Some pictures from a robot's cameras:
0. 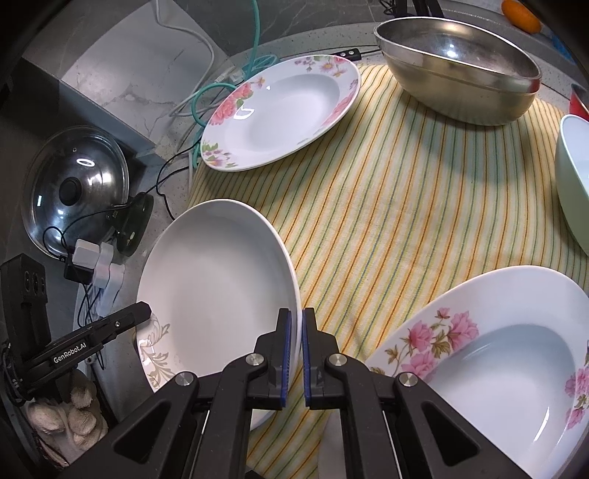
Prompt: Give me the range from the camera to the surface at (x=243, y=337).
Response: 16.3 cm

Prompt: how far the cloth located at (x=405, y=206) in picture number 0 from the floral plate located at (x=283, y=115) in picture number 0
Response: 17.6 cm

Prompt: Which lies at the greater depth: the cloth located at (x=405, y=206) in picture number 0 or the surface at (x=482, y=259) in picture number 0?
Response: the cloth located at (x=405, y=206) in picture number 0

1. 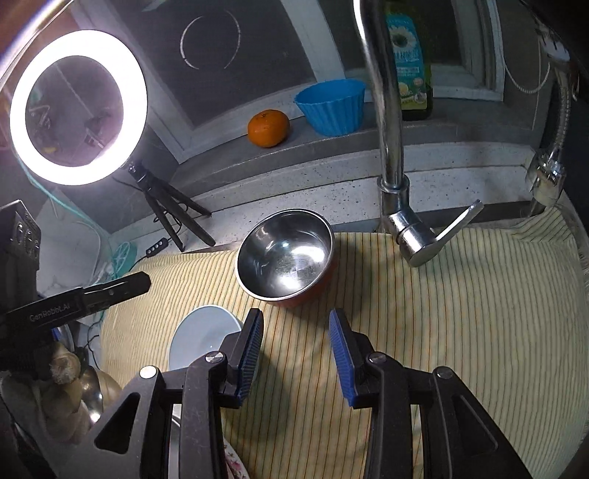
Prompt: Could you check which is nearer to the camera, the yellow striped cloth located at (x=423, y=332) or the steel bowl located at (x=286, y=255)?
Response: the yellow striped cloth

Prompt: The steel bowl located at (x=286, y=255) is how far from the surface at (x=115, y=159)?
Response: 28.8 cm

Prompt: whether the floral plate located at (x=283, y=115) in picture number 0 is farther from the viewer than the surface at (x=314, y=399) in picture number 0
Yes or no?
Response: yes

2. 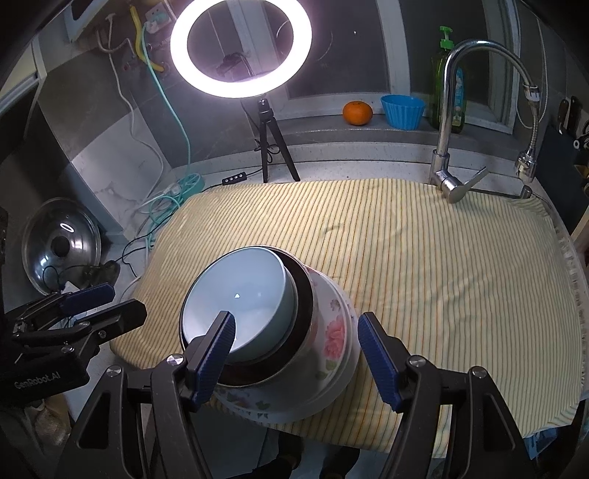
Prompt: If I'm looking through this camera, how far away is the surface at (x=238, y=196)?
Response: 47.3 cm

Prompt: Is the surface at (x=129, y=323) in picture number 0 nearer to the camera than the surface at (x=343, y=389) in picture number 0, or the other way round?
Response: the surface at (x=343, y=389) in picture number 0

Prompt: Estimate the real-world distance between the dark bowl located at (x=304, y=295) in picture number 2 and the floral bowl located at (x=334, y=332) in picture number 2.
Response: 5.1 cm

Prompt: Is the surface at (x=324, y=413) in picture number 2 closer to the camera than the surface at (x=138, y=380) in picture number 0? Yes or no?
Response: yes

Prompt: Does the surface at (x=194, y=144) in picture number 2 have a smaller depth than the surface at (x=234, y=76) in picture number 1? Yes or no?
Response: no

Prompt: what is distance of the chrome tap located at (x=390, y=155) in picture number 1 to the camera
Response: 17.8 cm

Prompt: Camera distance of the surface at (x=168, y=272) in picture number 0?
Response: 20.8 cm

